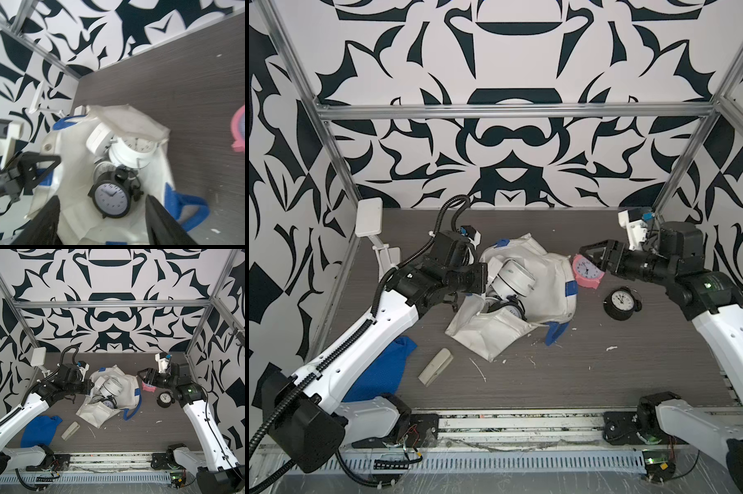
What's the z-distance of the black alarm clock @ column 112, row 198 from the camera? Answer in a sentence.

The black alarm clock @ column 112, row 198 appears at a camera distance of 34.9 centimeters.

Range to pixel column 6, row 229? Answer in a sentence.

Relative to the camera, pixel column 6, row 229 sits at a depth of 62.0 centimeters.

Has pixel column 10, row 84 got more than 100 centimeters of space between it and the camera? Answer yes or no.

no

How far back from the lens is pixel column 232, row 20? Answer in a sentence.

Relative to the camera, pixel column 232, row 20 sits at a depth of 41.7 centimeters.

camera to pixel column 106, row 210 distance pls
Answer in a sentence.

The scene depth at pixel column 106, row 210 is 35.4 centimeters.

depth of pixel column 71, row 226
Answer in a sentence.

The range from the camera to pixel column 71, row 226 is 26.3 centimeters.

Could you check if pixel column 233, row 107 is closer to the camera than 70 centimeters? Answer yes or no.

yes

